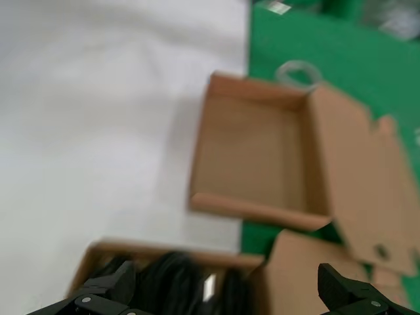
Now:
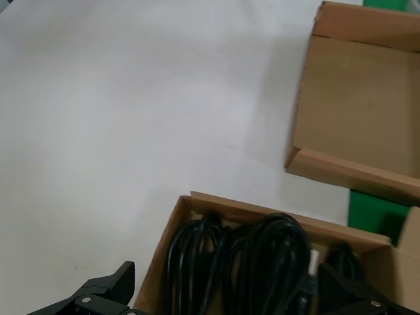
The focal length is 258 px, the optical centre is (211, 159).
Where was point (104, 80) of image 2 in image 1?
[10, 132]
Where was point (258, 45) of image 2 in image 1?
[165, 101]
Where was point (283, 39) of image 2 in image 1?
[186, 96]
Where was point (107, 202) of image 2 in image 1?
[12, 257]
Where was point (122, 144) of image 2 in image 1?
[30, 196]
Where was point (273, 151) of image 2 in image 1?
[177, 193]
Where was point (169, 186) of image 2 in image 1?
[80, 234]
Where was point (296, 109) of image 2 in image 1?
[196, 157]
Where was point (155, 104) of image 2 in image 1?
[66, 155]
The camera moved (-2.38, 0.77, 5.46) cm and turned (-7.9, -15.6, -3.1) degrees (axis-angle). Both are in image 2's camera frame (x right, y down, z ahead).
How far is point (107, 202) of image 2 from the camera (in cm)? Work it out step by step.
In image 1: (12, 257)
Lens distortion: small
Without the rotation = (12, 257) rotated by (7.9, 15.6, 3.1) degrees = (108, 200)
Shift in y = 200 - 202 = -2 px, too small to triangulate
Depth by eye ~ 29.3 cm
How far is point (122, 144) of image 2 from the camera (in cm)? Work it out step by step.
In image 1: (30, 196)
Lens distortion: small
Without the rotation = (30, 196) rotated by (7.9, 15.6, 3.1) degrees = (120, 151)
Shift in y = 151 - 144 = 7 px, too small to triangulate
Depth by eye ~ 32.4 cm
